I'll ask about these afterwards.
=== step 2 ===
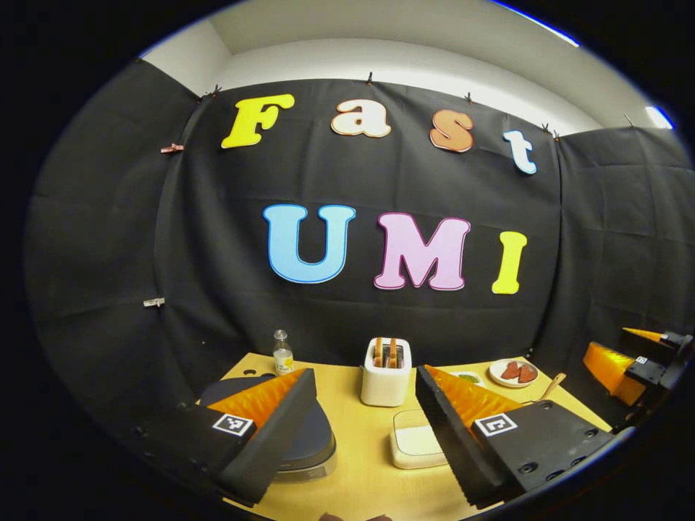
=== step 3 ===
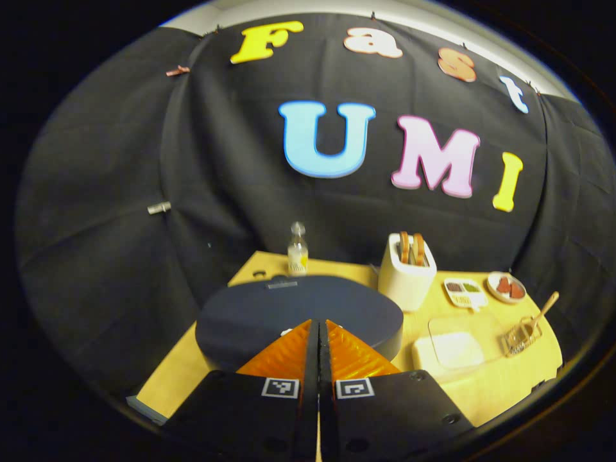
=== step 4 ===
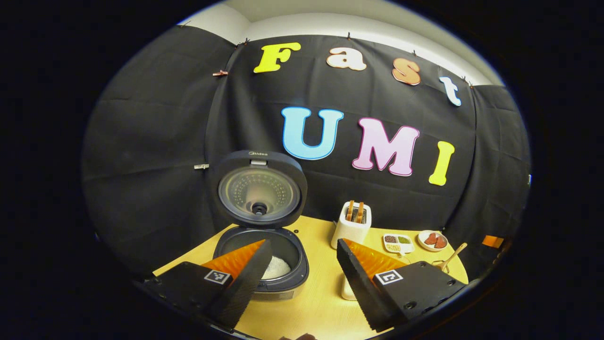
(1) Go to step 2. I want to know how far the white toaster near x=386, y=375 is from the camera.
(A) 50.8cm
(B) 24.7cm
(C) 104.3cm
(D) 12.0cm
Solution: (A) 50.8cm
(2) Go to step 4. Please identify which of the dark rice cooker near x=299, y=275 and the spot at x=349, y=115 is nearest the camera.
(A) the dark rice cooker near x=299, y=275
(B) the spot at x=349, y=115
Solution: (A) the dark rice cooker near x=299, y=275
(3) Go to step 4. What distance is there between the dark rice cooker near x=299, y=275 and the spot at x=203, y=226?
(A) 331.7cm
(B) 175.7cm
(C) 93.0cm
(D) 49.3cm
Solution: (C) 93.0cm
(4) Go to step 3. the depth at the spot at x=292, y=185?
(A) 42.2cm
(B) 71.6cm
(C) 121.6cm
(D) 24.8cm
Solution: (B) 71.6cm
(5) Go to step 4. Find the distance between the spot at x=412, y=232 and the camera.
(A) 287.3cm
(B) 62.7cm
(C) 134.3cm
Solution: (B) 62.7cm
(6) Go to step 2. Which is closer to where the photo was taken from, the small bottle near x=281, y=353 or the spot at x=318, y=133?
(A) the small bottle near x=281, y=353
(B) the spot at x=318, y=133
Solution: (A) the small bottle near x=281, y=353
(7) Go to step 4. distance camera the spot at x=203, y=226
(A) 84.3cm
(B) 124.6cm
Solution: (A) 84.3cm
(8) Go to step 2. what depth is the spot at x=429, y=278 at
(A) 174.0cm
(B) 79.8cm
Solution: (B) 79.8cm
